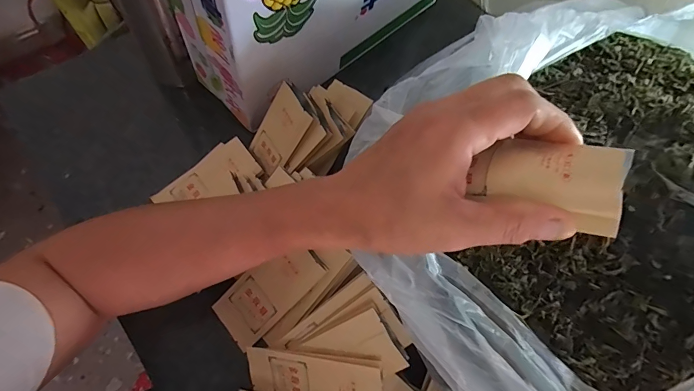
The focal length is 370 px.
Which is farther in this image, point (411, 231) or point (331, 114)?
point (331, 114)

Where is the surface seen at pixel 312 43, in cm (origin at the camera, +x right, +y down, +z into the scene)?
(-3.8, -15.9, 38.0)

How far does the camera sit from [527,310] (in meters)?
0.245

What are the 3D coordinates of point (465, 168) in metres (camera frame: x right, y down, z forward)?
(0.058, -0.014, 0.189)

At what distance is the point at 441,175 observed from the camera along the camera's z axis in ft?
0.606

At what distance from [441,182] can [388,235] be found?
3.9cm

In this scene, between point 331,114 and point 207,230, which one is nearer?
point 207,230

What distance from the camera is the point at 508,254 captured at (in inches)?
9.97

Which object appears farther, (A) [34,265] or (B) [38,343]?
(A) [34,265]

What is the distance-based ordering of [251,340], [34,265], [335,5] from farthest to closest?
[335,5], [251,340], [34,265]

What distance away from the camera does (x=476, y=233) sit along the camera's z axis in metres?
0.190

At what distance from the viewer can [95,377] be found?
955 mm

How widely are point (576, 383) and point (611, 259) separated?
81 mm

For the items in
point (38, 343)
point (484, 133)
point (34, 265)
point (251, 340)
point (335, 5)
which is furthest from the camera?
point (335, 5)

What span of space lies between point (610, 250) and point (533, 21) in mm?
164

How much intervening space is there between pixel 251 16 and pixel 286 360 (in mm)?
275

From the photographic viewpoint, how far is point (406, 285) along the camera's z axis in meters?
0.228

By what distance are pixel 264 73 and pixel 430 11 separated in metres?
0.312

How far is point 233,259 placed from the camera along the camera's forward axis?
240 mm

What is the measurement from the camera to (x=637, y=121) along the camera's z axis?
0.821ft

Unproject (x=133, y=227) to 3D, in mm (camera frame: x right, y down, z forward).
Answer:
(-152, 22, 253)

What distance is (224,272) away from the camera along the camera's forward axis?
25.9cm

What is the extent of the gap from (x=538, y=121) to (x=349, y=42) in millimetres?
302
